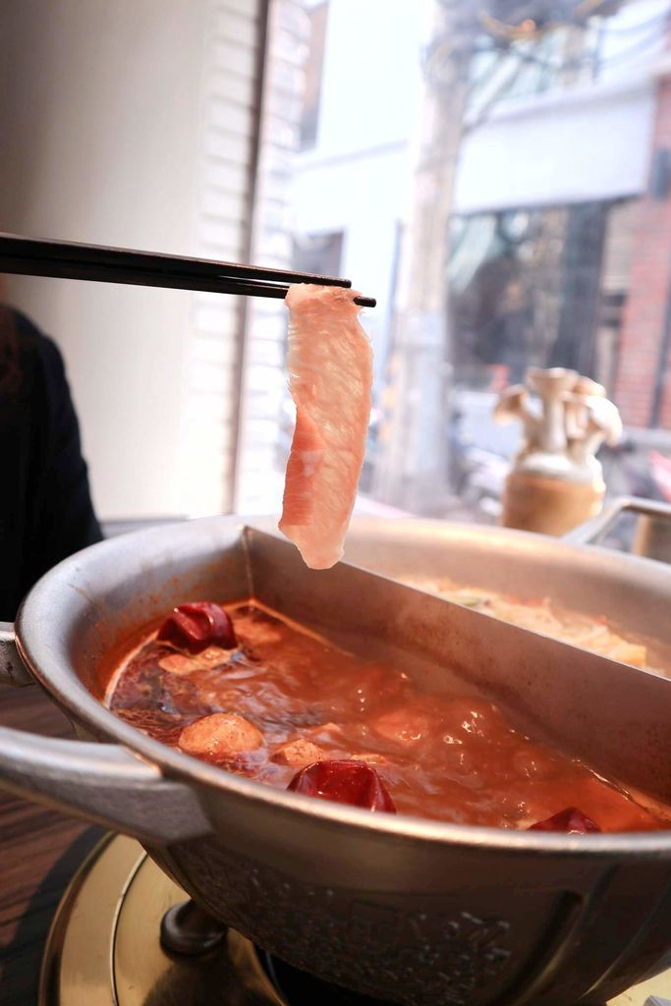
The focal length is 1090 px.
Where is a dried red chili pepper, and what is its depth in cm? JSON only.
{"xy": [343, 785], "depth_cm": 37.1}
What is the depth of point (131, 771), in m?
0.31
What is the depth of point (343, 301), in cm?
45.5
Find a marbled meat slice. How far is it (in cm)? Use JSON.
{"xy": [324, 419], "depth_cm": 48.4}
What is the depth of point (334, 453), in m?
0.49
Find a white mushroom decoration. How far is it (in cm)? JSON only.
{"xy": [560, 422], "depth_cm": 92.1}
